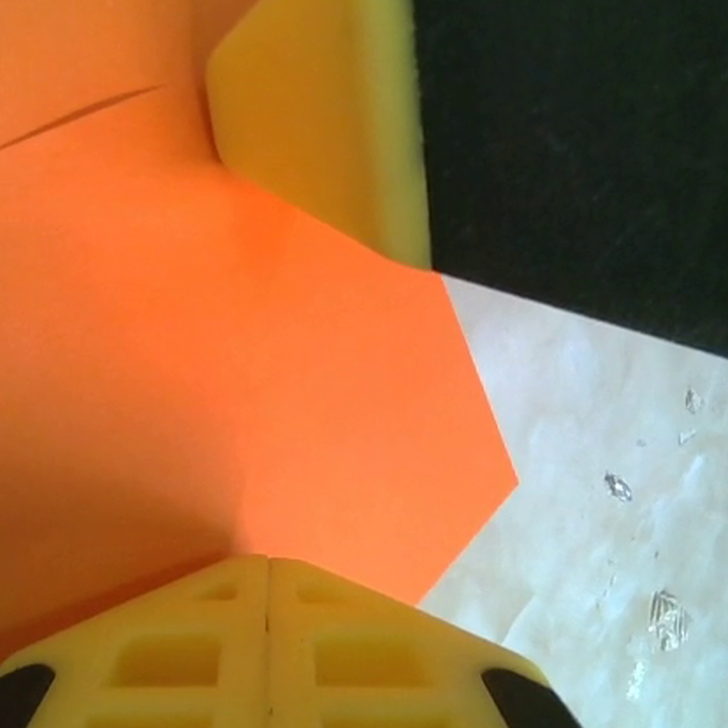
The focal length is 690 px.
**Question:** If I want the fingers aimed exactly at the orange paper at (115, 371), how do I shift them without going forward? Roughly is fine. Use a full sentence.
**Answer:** Getting the TCP in line with the orange paper at (115, 371) takes 19 mm to the left and 30 mm up.

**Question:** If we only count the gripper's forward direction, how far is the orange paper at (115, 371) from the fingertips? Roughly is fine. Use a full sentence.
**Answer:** The along-axis distance from the fingertips to the orange paper at (115, 371) works out to 7 mm.

